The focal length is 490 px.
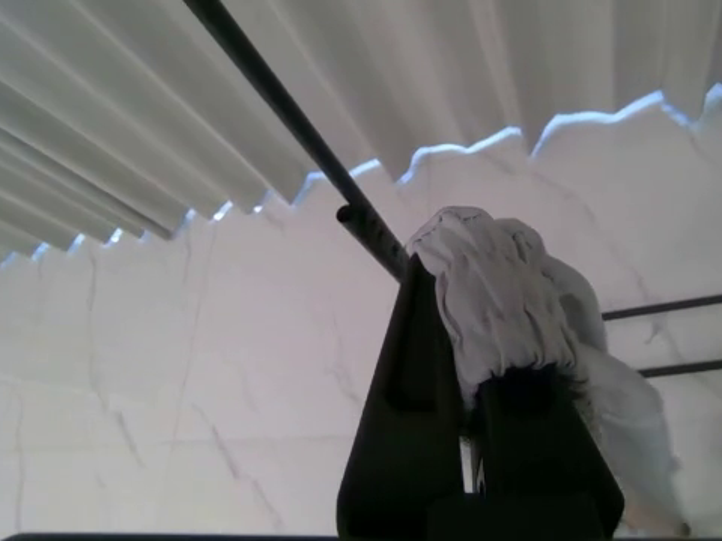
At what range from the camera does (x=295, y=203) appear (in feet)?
5.473

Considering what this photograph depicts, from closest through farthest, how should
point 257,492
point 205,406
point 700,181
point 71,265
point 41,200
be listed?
point 700,181 → point 257,492 → point 205,406 → point 41,200 → point 71,265

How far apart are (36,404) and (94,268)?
516 mm

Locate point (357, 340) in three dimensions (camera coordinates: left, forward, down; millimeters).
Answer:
(5, 1353, 194)

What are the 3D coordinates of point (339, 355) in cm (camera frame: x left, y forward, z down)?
(5.5, 135.6, 23.5)

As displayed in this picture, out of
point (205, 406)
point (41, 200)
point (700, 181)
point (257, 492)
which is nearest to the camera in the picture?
point (700, 181)

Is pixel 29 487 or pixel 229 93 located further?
pixel 29 487

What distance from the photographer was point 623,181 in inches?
47.69

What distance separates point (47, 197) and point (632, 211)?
1.839 meters

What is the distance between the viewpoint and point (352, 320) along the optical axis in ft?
4.539

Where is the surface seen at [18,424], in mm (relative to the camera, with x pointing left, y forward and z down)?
(1141, 1738, 519)

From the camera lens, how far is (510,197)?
1332mm

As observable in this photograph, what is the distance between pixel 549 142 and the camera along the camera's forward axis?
1.353 metres

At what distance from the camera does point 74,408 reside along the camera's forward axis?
166.9 centimetres

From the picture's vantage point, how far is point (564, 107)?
1300mm

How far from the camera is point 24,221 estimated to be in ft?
6.159

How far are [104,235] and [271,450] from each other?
3.734 ft

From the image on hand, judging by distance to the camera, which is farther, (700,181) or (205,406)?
(205,406)

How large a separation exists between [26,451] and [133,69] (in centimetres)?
126.6

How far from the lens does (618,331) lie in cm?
106.6

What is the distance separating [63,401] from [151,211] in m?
0.696

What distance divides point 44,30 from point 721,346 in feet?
5.414

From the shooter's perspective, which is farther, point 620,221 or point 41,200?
point 41,200
